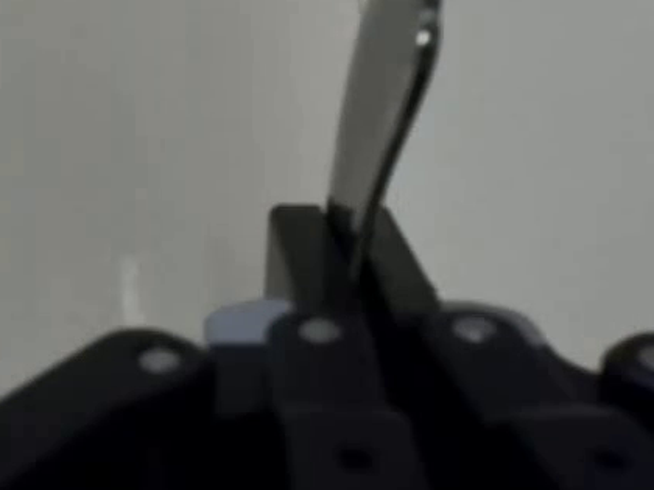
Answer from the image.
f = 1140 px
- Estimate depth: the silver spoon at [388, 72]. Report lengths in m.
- 0.152 m.
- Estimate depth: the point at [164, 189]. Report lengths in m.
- 0.310 m.
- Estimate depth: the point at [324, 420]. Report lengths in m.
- 0.106 m.
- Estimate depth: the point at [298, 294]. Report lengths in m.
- 0.145 m.
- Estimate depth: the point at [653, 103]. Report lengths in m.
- 0.333 m.
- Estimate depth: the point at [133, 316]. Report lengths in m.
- 0.293 m.
